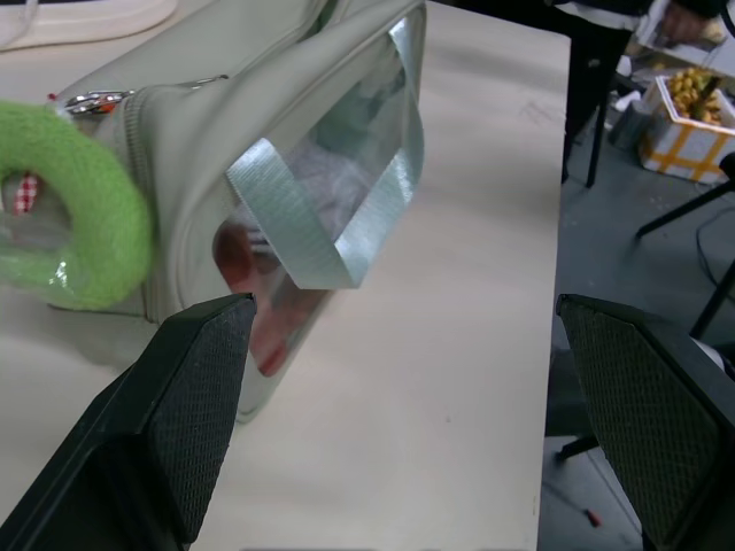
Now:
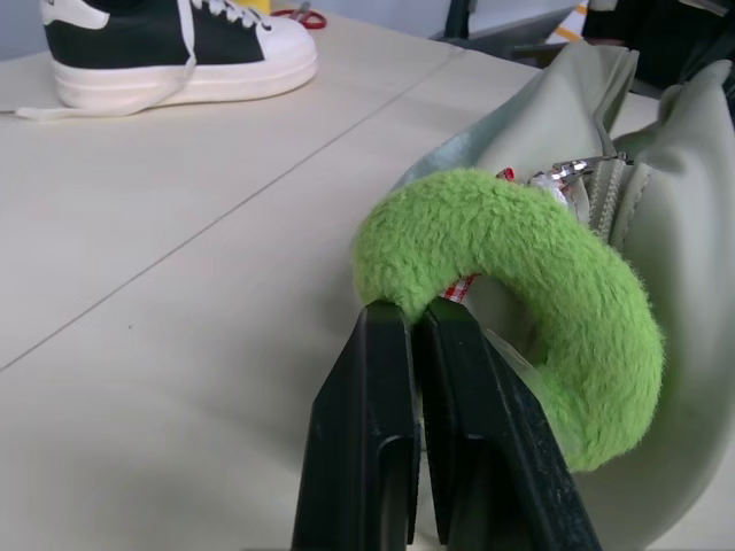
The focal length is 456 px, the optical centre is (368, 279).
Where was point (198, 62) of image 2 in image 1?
[40, 1]
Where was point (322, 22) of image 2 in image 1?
out of view
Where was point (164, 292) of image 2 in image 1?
hidden
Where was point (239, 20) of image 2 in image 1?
out of view
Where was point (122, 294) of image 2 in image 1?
out of view
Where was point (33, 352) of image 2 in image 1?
out of view
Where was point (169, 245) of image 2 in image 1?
hidden
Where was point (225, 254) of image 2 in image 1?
hidden
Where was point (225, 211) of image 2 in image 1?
hidden
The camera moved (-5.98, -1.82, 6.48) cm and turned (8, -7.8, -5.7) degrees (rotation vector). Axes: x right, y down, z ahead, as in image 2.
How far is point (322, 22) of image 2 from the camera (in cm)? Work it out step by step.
In image 1: out of view, so can't triangulate
Estimated depth ≈ 70.3 cm
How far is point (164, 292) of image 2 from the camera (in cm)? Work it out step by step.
In image 1: hidden, so can't triangulate
Estimated depth ≈ 26.4 cm
